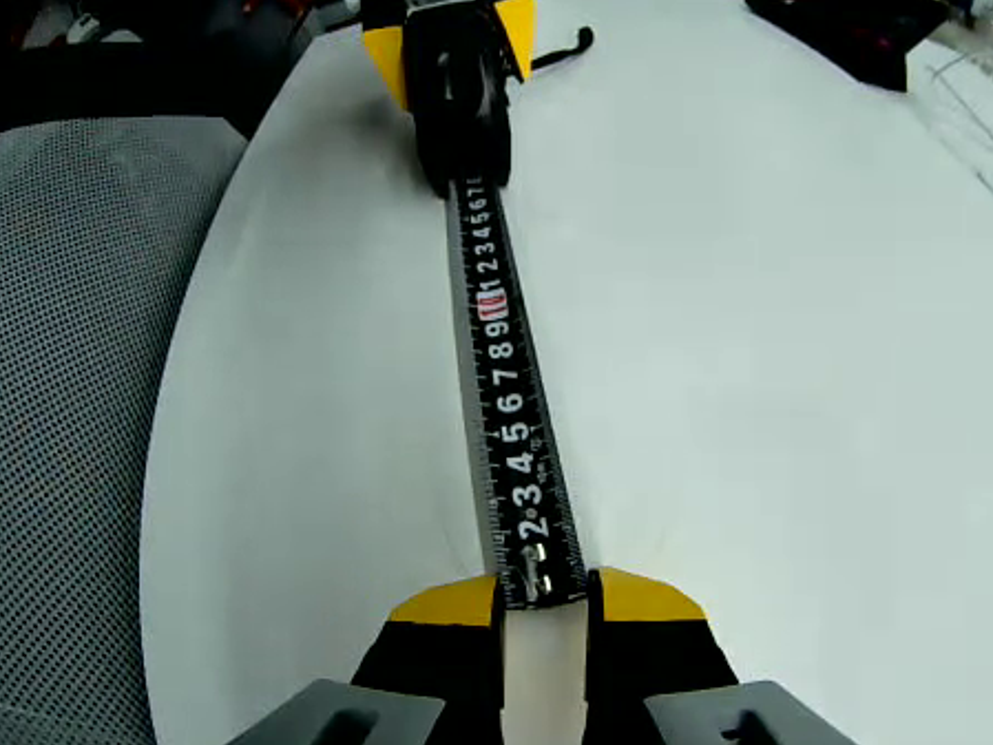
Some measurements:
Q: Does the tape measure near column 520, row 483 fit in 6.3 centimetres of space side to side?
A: yes
